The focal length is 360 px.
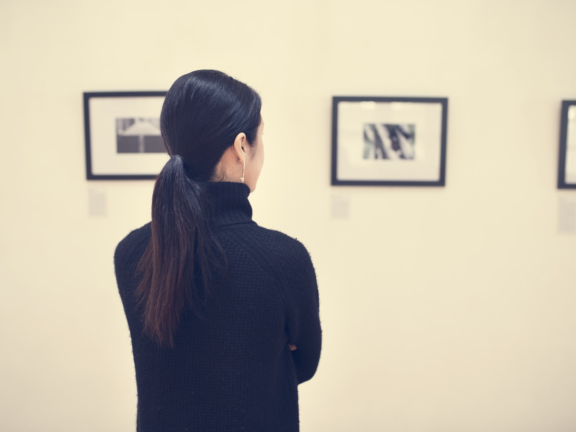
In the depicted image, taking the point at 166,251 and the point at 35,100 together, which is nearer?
the point at 166,251

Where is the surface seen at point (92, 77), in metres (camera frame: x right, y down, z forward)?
(-0.94, -0.66, 1.69)

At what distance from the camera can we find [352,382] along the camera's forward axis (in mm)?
1799

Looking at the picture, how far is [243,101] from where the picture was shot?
29.1 inches

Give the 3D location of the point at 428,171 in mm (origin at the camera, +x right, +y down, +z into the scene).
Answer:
(664, -212, 1742)

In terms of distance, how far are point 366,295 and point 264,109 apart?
103cm

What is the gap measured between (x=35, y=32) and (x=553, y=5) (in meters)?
2.44

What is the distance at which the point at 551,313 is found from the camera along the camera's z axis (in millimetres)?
1814

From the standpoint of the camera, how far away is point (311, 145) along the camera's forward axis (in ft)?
5.68

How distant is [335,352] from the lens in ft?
5.89

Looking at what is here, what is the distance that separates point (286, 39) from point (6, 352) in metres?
2.07

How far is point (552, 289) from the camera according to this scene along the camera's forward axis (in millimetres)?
1806

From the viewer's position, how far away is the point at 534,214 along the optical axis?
178 centimetres

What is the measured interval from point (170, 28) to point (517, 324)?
2.19 m

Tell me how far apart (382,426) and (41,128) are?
221 cm

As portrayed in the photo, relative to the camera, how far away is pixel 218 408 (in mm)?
703

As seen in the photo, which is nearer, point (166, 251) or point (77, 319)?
point (166, 251)

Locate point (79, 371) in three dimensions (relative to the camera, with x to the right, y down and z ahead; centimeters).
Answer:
(-105, 78, 178)

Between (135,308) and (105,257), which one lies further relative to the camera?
(105,257)

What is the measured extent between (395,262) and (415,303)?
0.75 ft

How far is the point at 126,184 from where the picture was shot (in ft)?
5.67
